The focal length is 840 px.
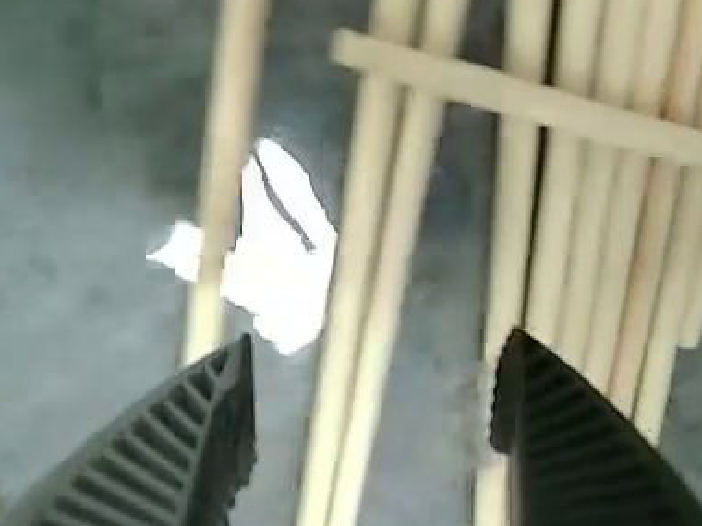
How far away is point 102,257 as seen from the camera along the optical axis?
132 millimetres

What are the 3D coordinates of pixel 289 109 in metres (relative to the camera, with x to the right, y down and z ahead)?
(-0.009, -0.022, 0.120)

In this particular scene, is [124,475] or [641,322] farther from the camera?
[641,322]

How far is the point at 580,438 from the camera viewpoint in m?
0.104

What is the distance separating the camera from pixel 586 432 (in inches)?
4.15

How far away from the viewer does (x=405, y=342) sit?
15.0cm

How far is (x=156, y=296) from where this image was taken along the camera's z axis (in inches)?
5.44

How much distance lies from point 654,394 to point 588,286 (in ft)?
0.120

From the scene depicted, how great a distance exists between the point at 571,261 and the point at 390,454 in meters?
0.056

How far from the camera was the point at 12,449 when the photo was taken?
6.11 inches

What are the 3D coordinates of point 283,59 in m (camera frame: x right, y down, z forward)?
(-0.009, -0.028, 0.115)

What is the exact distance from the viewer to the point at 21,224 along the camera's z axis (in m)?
0.125

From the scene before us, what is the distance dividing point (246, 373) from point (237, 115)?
0.038m

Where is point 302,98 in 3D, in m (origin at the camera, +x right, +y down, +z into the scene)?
(-0.007, -0.024, 0.119)

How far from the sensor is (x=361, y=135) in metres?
0.121

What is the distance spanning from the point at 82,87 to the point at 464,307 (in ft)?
0.243

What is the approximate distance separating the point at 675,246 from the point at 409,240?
47 mm

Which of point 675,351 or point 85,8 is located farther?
point 675,351

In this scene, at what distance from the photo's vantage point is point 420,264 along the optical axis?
0.457ft

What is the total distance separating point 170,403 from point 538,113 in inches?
2.55

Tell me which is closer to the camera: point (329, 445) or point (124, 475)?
point (124, 475)
